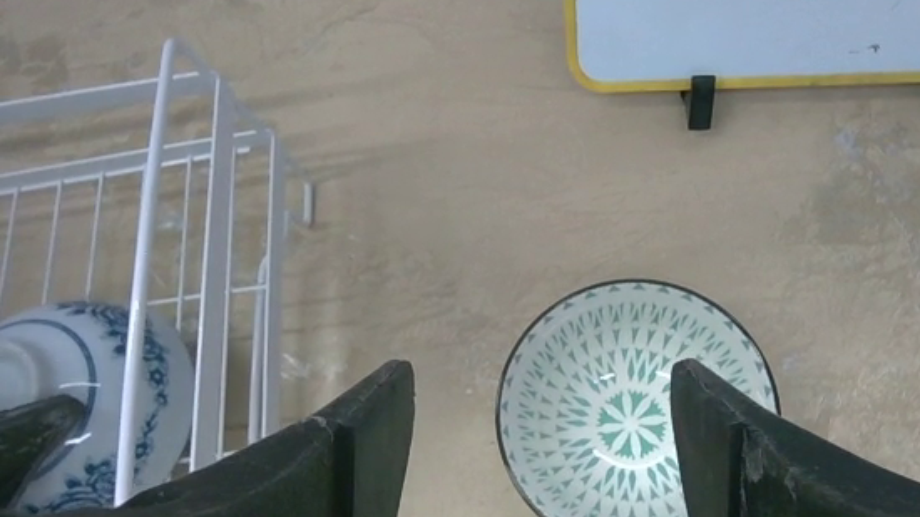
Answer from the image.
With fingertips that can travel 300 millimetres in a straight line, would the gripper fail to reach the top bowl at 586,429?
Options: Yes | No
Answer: No
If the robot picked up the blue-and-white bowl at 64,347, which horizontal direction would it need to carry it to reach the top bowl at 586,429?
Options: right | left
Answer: right
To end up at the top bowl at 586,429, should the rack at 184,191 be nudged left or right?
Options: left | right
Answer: right
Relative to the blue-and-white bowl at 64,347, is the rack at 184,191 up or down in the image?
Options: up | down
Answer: up
